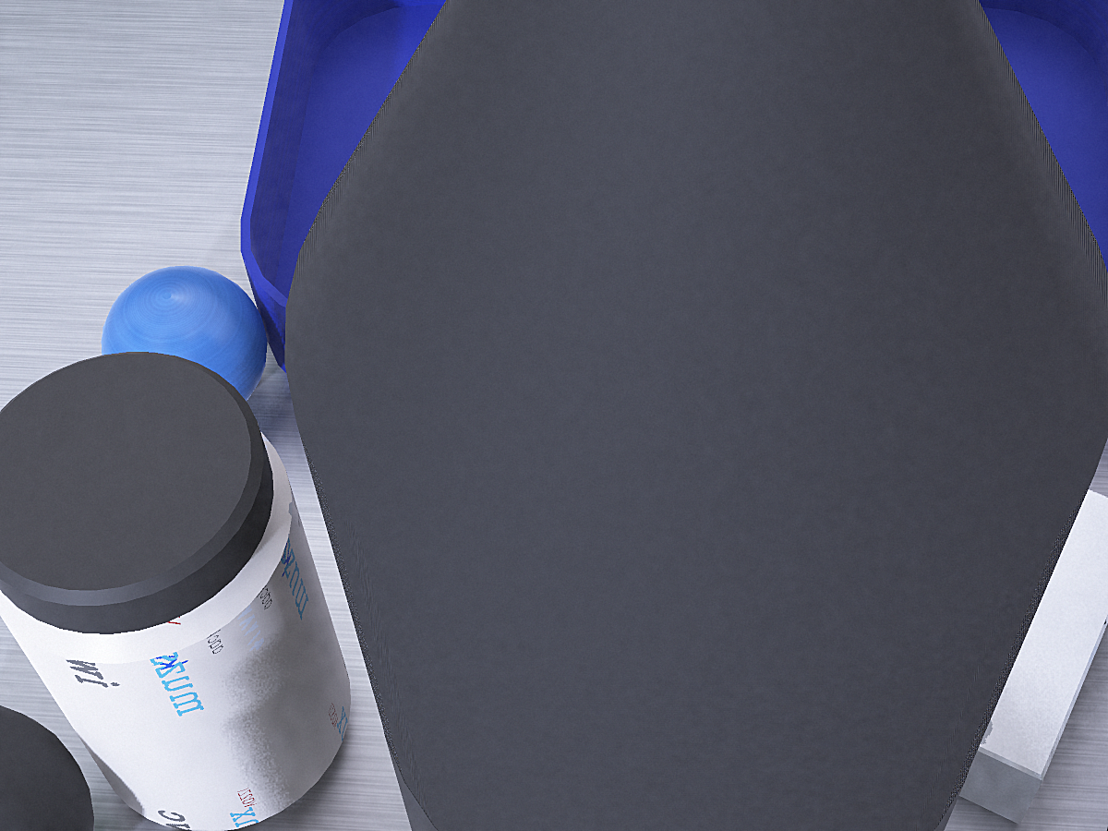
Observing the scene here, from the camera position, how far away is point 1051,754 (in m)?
0.37

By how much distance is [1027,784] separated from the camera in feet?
1.21

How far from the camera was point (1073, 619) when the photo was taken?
38.4 centimetres

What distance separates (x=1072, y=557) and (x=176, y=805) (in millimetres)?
212

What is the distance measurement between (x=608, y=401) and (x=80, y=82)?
433 mm

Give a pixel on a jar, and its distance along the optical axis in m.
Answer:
(168, 589), 0.302 m

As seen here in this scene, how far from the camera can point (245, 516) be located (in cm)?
30.9

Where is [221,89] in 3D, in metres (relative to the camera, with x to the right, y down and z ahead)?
(-0.105, -0.103, 0.529)

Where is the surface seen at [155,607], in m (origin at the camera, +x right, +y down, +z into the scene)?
(-0.072, 0.035, 0.305)

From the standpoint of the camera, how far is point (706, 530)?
0.481 ft

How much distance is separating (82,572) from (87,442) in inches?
1.12

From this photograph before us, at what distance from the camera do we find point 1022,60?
0.52 metres

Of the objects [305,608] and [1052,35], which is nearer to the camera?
[305,608]

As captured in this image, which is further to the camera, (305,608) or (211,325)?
(211,325)

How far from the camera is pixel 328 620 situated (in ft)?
1.22

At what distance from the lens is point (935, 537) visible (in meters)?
0.15

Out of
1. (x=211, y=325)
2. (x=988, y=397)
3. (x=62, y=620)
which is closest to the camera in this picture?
(x=988, y=397)

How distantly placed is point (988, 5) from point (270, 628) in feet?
1.07
